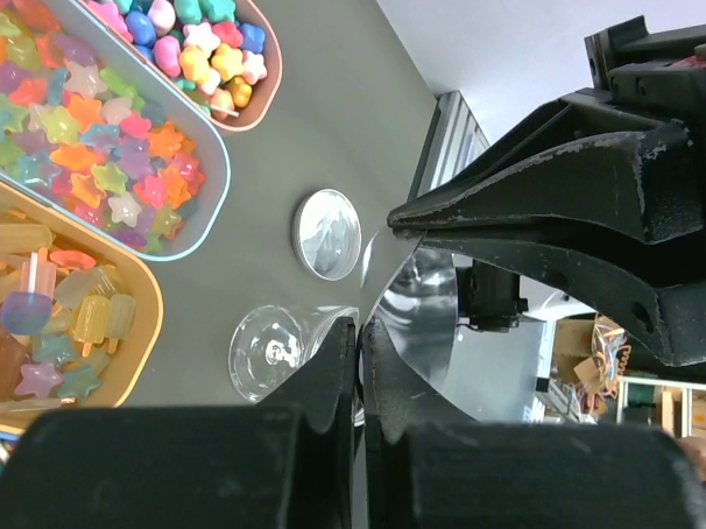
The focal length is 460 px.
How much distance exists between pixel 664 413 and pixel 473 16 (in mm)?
3396

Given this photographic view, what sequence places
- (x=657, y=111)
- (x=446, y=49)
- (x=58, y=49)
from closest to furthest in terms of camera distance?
(x=657, y=111), (x=58, y=49), (x=446, y=49)

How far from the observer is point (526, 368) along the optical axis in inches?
34.80

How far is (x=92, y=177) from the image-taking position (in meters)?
0.265

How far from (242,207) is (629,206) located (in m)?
0.315

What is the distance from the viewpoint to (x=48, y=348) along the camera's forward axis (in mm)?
246

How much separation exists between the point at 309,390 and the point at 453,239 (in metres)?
0.092

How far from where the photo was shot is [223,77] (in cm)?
32.7

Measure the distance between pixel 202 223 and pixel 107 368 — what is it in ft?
0.347

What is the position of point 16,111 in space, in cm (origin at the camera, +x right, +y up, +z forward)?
(-17.6, 8.0, 23.8)

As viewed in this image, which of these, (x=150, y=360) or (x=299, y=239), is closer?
(x=150, y=360)

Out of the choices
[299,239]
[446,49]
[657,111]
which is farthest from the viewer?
[446,49]

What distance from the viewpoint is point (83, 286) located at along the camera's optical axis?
259mm

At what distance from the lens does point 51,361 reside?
24.6 centimetres

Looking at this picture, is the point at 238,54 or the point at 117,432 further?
the point at 238,54

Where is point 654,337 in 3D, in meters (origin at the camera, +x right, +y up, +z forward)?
(0.067, -0.016, 0.100)

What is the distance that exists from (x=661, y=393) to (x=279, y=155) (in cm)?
355.9

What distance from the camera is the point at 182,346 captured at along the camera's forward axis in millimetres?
325

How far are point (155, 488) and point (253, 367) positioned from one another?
0.356 m

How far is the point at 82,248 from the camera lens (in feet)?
0.851

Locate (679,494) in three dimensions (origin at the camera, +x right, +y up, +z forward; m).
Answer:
(0.022, -0.015, 0.029)

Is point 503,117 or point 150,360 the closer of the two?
point 150,360

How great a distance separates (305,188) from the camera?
0.427m
